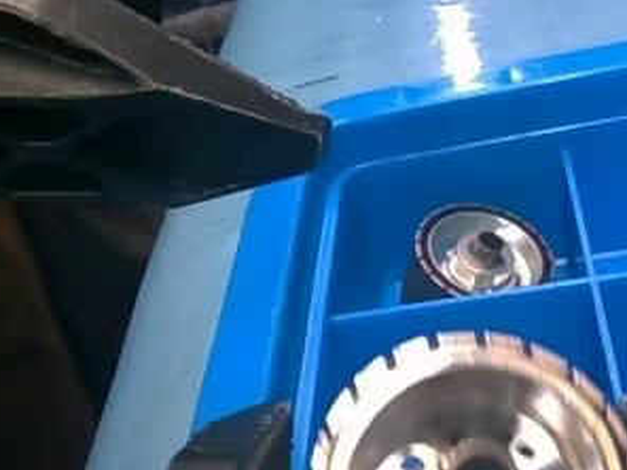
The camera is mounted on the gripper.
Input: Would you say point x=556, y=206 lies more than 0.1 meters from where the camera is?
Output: Yes
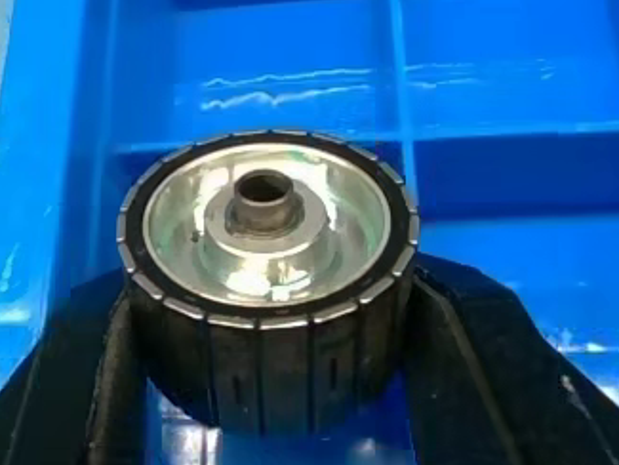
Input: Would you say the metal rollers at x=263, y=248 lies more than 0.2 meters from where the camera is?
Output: No
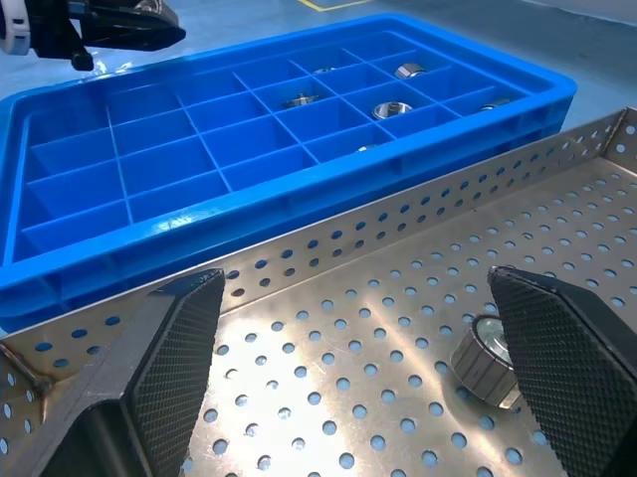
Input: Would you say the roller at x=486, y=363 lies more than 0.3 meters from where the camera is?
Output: No
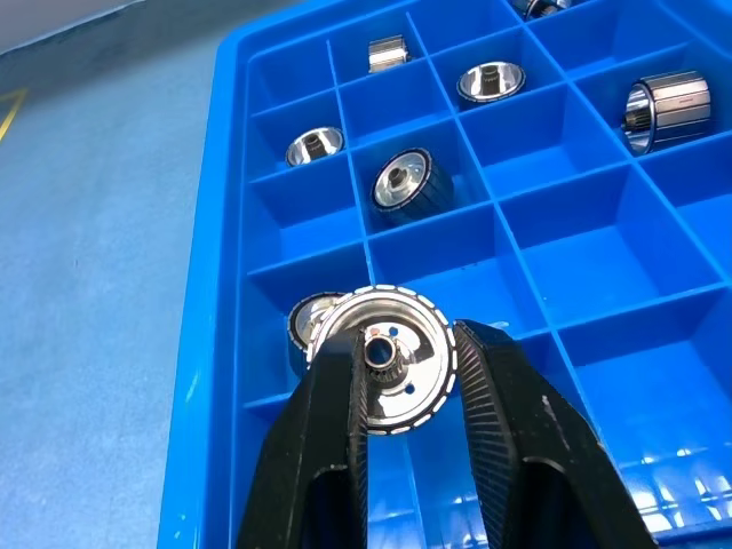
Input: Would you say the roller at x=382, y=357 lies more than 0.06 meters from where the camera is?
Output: Yes
